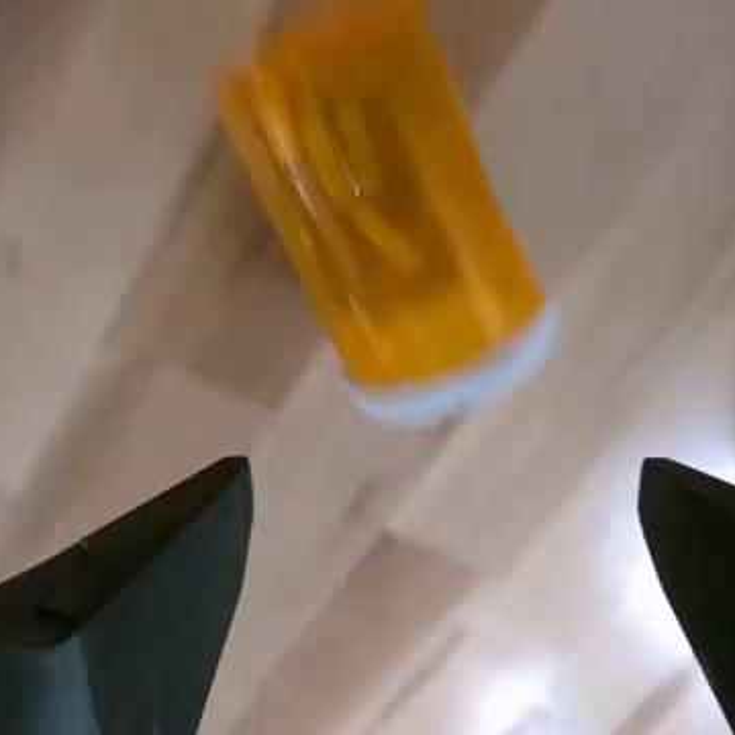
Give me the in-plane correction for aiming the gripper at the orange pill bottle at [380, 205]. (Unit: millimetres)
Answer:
13 mm to the left, then 41 mm up.
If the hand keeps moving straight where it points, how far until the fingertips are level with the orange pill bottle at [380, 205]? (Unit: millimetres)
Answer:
31 mm.
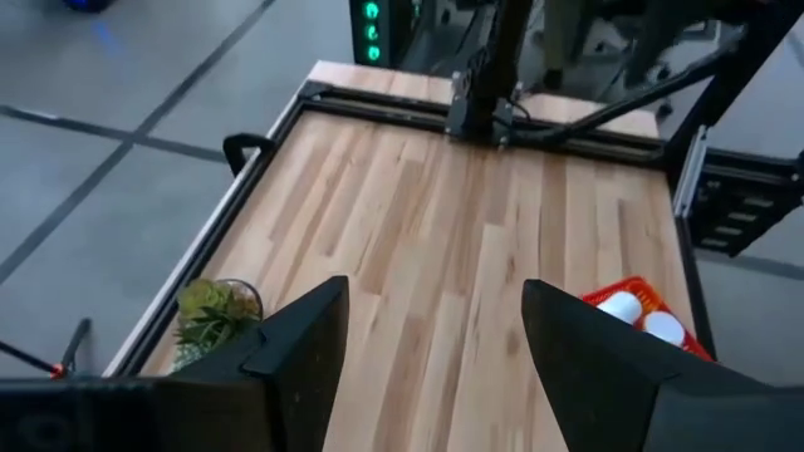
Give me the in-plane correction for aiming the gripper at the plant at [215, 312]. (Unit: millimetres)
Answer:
232 mm to the left, then 195 mm down.
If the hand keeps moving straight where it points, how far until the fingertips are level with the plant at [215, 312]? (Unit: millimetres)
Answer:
314 mm.
